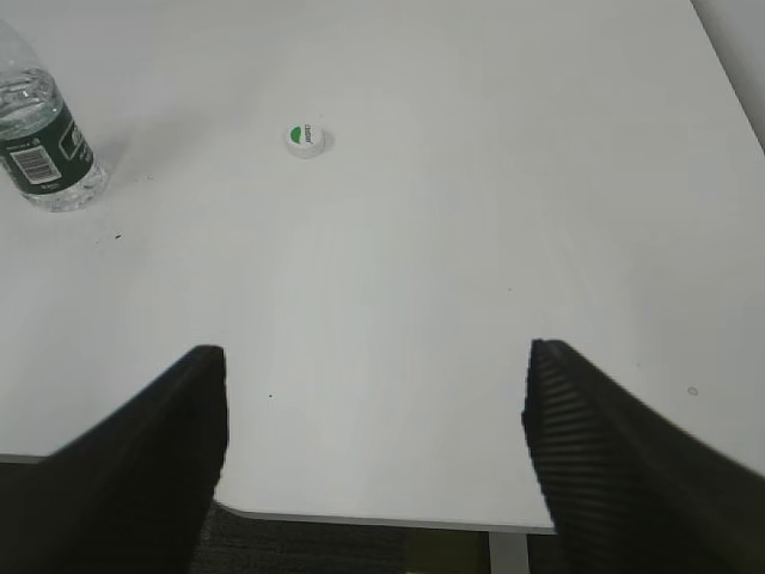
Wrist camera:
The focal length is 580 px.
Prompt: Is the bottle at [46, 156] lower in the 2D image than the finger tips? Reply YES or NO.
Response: NO.

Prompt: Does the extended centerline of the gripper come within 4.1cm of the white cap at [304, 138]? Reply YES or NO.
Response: NO.

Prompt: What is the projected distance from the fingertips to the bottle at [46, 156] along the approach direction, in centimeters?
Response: About 30.7cm along the axis.

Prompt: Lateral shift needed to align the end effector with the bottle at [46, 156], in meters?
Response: Roughly 0.223m left for the bottle at [46, 156].

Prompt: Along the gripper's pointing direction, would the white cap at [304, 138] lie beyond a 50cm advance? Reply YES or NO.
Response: NO.

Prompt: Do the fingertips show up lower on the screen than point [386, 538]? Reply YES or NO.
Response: NO.

